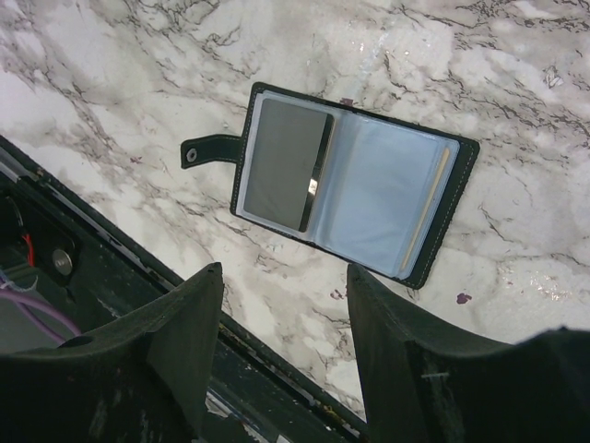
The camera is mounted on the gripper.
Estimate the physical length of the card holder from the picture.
0.157 m
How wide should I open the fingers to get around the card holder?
0.102 m
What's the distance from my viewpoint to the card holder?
0.239 m
